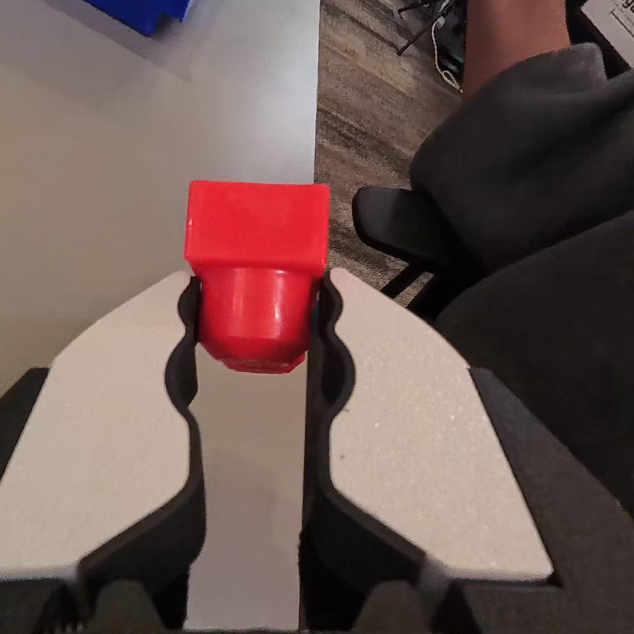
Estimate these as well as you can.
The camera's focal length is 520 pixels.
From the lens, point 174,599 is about 0.197 m away.
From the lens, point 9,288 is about 0.224 m away.
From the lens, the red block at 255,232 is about 0.112 m away.
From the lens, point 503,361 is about 0.364 m away.
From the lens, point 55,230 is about 0.252 m away.
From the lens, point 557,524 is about 0.070 m away.
